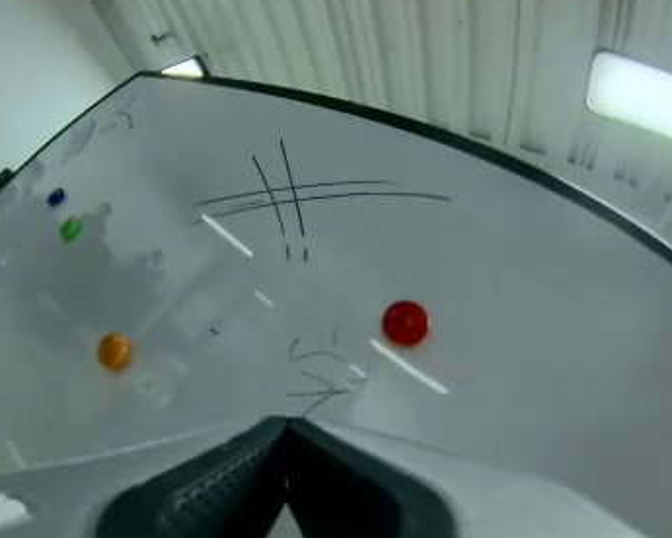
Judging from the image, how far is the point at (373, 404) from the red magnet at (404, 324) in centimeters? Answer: 5.4
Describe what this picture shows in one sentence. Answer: A dark gripper points at a smudged, pale glossy board with red, orange, green and blue round pieces on it and some black pen marks.
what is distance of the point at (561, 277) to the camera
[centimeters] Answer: 20.1
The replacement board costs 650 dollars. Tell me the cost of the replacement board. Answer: 650 dollars
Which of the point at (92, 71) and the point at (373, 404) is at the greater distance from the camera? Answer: point at (92, 71)
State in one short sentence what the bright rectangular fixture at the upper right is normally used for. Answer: It is used to light up the room.
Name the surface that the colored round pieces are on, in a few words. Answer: A whiteboard
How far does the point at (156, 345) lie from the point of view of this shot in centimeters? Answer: 19.4
